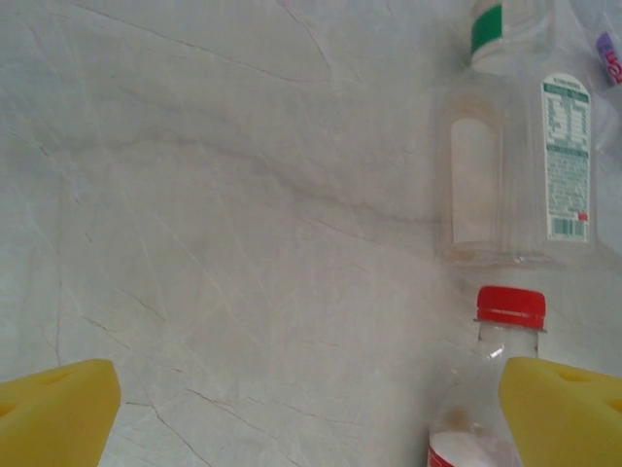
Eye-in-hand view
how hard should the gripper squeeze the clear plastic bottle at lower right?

gently, thin plastic dents easily

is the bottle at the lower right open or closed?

It's closed, the cap is on.

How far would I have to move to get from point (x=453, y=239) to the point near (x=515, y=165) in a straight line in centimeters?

about 6.2 cm

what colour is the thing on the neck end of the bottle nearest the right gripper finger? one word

red

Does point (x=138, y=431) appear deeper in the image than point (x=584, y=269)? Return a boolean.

false

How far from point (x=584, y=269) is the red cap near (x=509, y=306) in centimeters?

about 11.5 cm

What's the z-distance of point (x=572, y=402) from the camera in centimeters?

about 6.9 cm

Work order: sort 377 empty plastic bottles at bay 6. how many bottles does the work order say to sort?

The work order says to sort 377 bottles.

